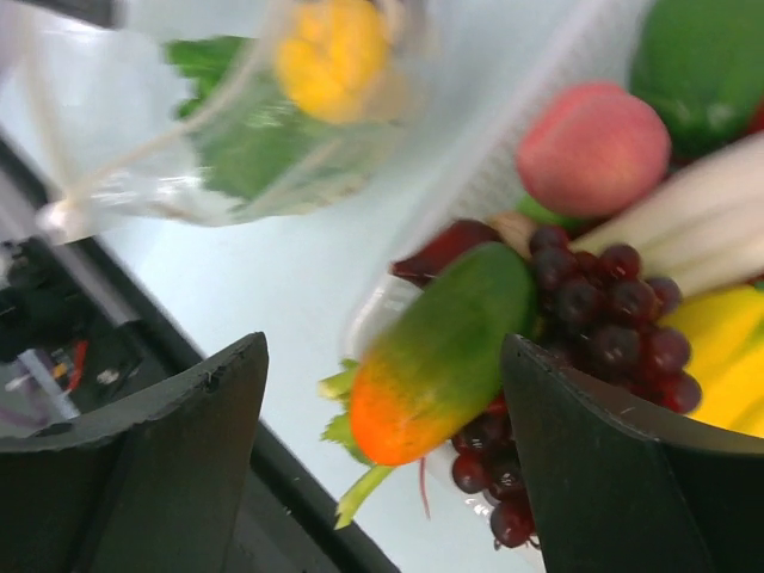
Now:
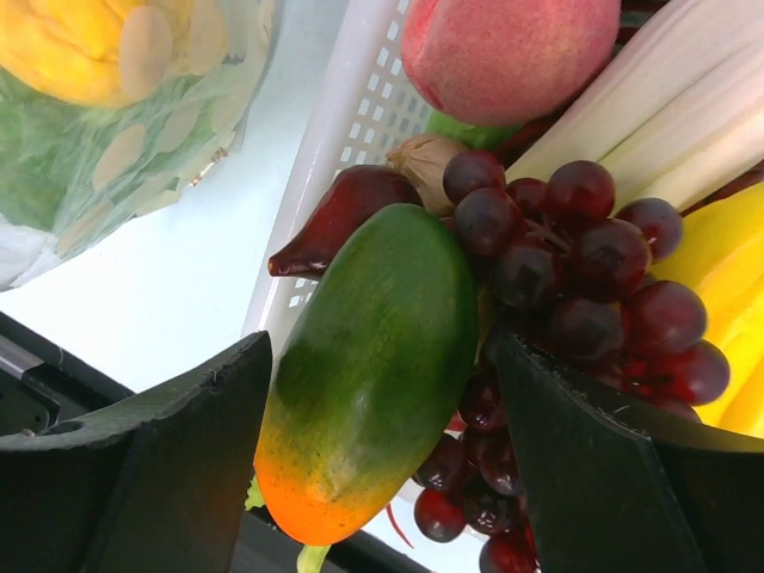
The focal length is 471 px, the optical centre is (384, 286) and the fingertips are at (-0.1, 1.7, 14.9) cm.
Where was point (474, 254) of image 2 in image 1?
[540, 286]
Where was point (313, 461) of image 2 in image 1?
[406, 387]
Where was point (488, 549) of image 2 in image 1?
[499, 509]
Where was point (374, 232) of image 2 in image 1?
[480, 255]
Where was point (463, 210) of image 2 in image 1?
[539, 256]
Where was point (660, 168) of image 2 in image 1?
[676, 264]
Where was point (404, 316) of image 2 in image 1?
[491, 308]
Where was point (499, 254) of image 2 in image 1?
[559, 288]
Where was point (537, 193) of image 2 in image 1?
[590, 261]
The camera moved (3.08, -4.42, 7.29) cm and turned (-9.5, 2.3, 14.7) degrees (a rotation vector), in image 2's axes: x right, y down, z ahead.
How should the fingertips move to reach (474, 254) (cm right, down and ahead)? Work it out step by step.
Same point in image 1: (540, 286)
Lens distortion: small
Without the rotation = (540, 286) rotated by (9.5, -2.3, -14.7) degrees = (507, 171)
Parallax in y = 171 - 254 = -83 px
Pixels from centre = 171 - 286 = -115 px
Depth = (focal length * move down - pixels from centre * move ahead) / parallax = (471 * (-4.42) - (-115) * 7.29) / (-83) = (-2081.82 - (-838.35)) / (-83) = -1243.47 / (-83) = 15.0 cm
Right of the camera = (x - centre x) * depth / focal length = (474 - 384) * 15.0 / 471 = 2.9 cm
Down from the camera = (y - centre y) * depth / focal length = (254 - 286) * 15.0 / 471 = -1.0 cm
Offset = (right, down, depth) - fingertips = (2.9, -1.0, 15.0) - (-0.1, 1.7, 14.9) = (3.0, -2.7, 0.1) cm
Between the fingers? no
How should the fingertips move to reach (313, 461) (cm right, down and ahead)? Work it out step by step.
Same point in image 1: (406, 387)
Lens distortion: small
Without the rotation = (406, 387) rotated by (9.5, -2.3, -14.7) degrees = (401, 302)
Parallax in y = 302 - 461 = -159 px
Pixels from centre = 302 - 286 = 16 px
Depth = (focal length * move down - pixels from centre * move ahead) / parallax = (471 * (-4.42) - 16 * 7.29) / (-159) = (-2081.82 - 116.64) / (-159) = -2198.46 / (-159) = 13.8 cm
Right of the camera = (x - centre x) * depth / focal length = (313 - 384) * 13.8 / 471 = -2.1 cm
Down from the camera = (y - centre y) * depth / focal length = (461 - 286) * 13.8 / 471 = 5.1 cm
Offset = (right, down, depth) - fingertips = (-2.1, 5.1, 13.8) - (-0.1, 1.7, 14.9) = (-2.0, 3.4, -1.1) cm
Between the fingers? maybe
